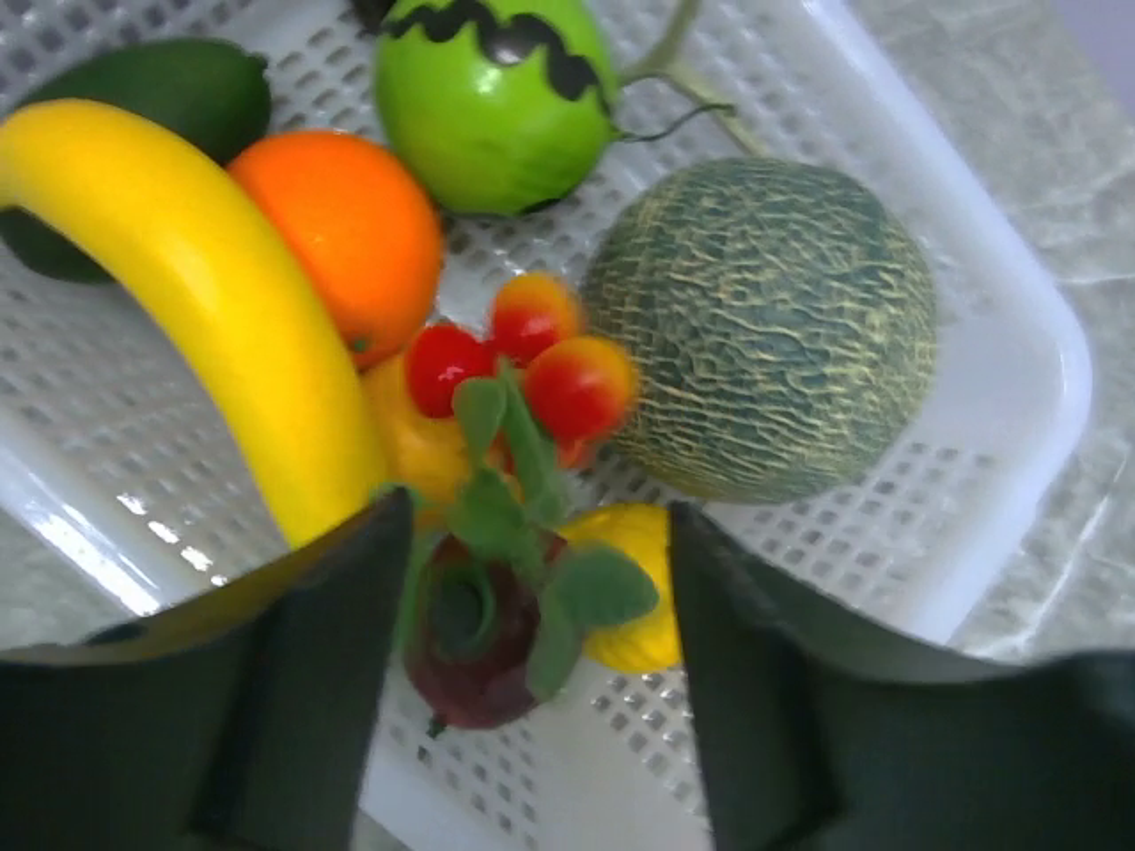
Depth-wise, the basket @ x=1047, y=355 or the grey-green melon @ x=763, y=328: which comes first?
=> the grey-green melon
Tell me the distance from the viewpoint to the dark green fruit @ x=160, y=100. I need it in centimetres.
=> 20.8 centimetres
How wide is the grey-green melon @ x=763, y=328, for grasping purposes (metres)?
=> 0.089 metres
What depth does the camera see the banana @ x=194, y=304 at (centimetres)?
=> 16.6 centimetres
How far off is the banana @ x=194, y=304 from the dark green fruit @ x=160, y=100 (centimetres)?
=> 8.9 centimetres
